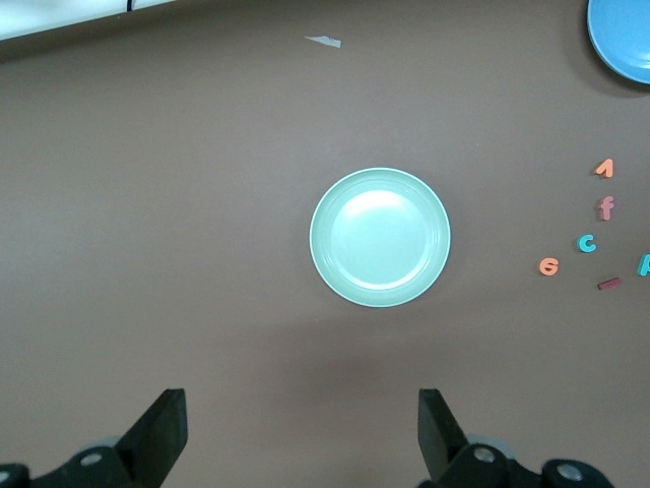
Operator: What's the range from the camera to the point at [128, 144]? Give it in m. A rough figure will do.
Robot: ~0.59 metres
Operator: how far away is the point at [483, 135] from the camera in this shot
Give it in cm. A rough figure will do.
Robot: ~56 centimetres
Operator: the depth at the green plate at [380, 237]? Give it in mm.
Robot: ~570 millimetres
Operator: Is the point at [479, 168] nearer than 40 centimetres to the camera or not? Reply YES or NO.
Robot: NO
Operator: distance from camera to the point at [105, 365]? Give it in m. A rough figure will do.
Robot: ~0.62 metres
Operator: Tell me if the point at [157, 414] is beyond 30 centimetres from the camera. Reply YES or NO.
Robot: NO
